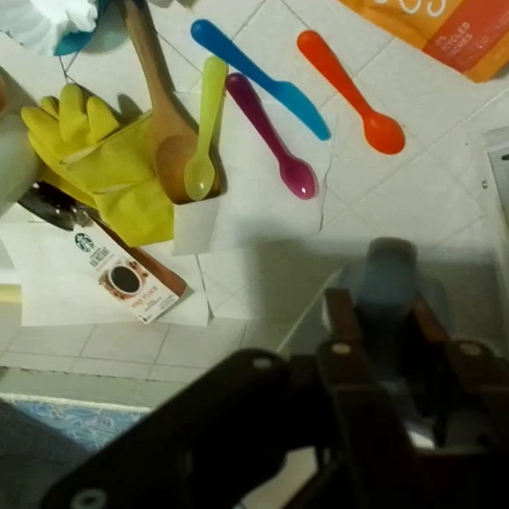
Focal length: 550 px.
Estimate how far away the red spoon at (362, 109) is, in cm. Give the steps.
True span ≈ 15.5 cm
Opposite edges: (298, 38), (399, 151)
Span in the image = √((399 - 298)² + (151 - 38)²) = 152 px
Distance from the camera = focal length · true span / span in the image = 550 · 15.5 / 152 = 56.1 cm
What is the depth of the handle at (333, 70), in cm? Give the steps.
True span ≈ 10.1 cm
Opposite edges: (302, 33), (368, 112)
Span in the image = √((368 - 302)² + (112 - 33)²) = 103 px
Distance from the camera = focal length · true span / span in the image = 550 · 10.1 / 103 = 53.9 cm
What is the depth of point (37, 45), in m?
0.521
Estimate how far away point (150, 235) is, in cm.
67.1
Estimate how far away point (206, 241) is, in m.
0.688
